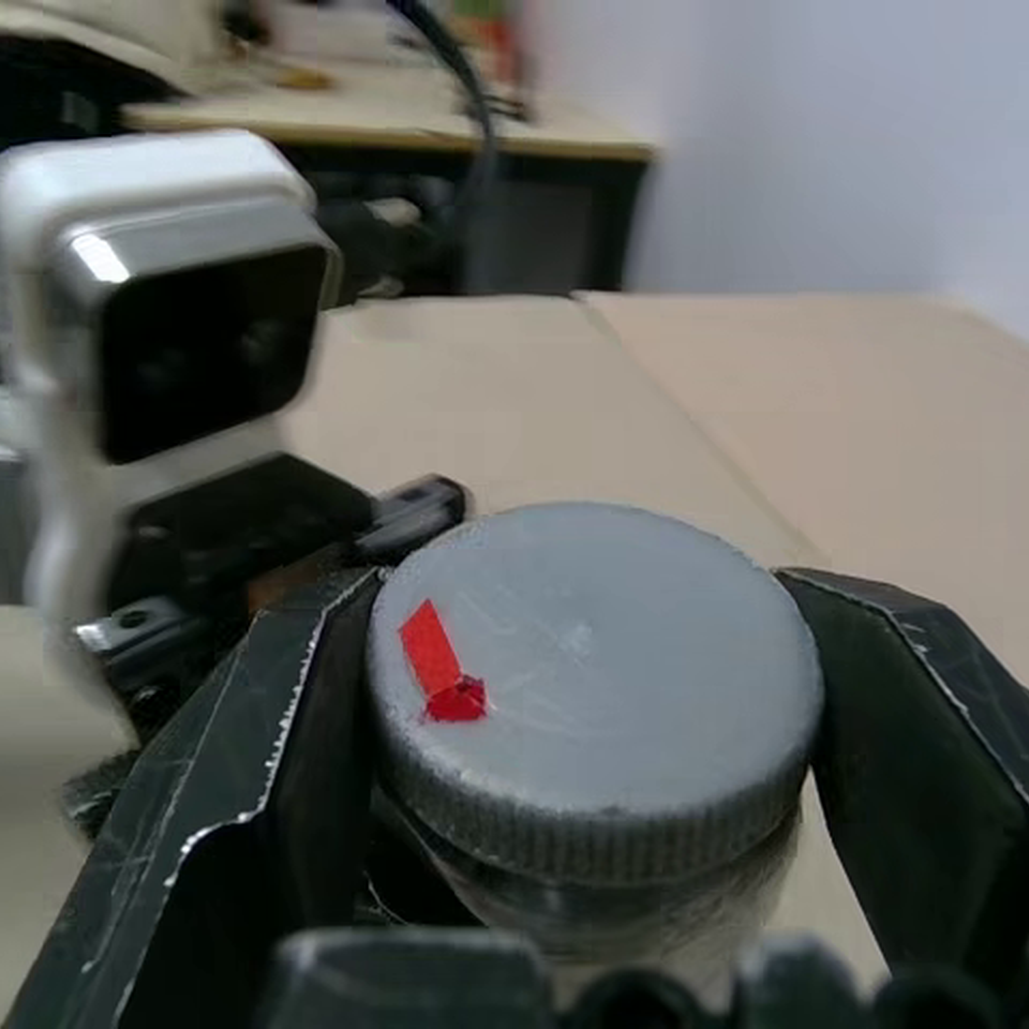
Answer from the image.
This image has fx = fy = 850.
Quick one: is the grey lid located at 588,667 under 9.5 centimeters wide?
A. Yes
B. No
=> A. Yes
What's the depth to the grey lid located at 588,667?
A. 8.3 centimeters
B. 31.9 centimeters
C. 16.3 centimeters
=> A. 8.3 centimeters
